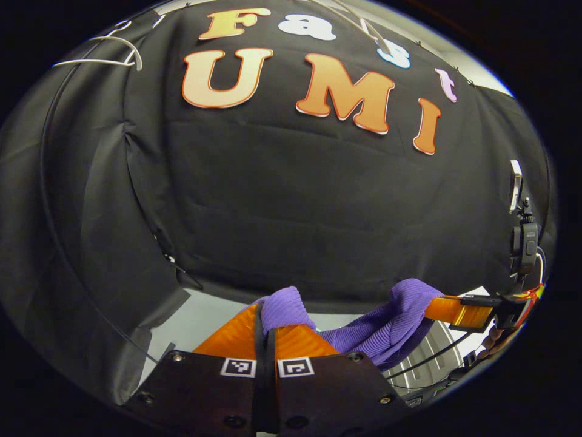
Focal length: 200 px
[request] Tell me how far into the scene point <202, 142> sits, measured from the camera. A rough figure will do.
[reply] Around 58 cm
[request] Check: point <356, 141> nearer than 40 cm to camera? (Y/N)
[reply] N
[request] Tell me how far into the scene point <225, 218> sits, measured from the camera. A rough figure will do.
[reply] Around 71 cm
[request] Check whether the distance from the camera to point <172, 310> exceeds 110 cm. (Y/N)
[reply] N
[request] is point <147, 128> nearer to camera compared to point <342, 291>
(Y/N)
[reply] Y
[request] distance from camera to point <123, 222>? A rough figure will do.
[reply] Around 51 cm
